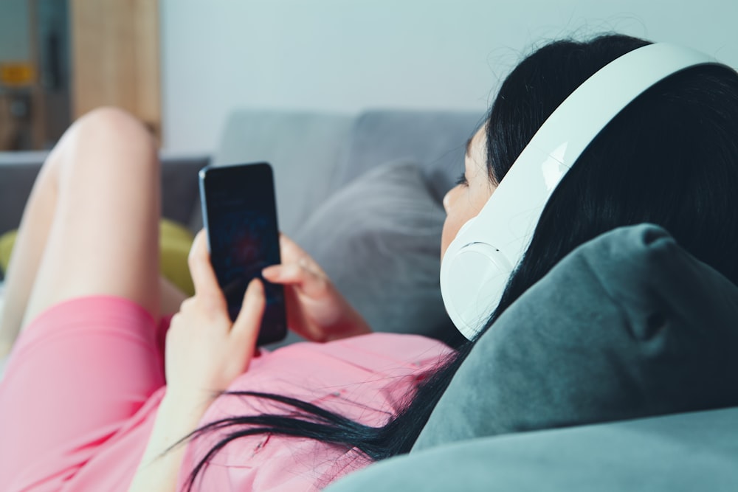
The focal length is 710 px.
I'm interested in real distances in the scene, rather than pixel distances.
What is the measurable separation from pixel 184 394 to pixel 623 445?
55 cm

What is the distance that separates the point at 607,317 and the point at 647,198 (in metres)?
0.15

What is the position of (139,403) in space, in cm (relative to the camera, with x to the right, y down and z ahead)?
(-28, 19, 88)

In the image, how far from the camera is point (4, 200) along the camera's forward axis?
2.06 metres

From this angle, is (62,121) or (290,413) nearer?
(290,413)

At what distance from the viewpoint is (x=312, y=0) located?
2.34 metres

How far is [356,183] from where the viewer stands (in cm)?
151

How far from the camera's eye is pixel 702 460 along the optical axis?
0.29 meters

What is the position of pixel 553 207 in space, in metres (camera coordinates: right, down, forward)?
(0.12, -0.02, 0.46)

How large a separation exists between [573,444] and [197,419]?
0.51 m

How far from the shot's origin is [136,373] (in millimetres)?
901

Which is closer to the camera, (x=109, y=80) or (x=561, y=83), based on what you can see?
(x=561, y=83)

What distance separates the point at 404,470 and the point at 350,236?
100 centimetres

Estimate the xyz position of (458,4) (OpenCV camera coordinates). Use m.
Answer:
(0.22, -0.61, 1.78)

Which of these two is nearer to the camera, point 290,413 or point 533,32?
point 290,413

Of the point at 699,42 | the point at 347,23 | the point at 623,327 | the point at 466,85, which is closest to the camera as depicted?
the point at 623,327

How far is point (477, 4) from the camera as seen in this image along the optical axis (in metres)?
1.72

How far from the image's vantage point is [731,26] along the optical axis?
1092mm

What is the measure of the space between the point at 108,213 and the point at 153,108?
8.34 feet

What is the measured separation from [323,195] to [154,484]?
1.21 metres

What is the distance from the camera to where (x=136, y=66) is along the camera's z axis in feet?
11.4

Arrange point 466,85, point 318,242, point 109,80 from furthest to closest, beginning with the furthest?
1. point 109,80
2. point 466,85
3. point 318,242

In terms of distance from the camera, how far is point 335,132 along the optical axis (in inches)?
73.0
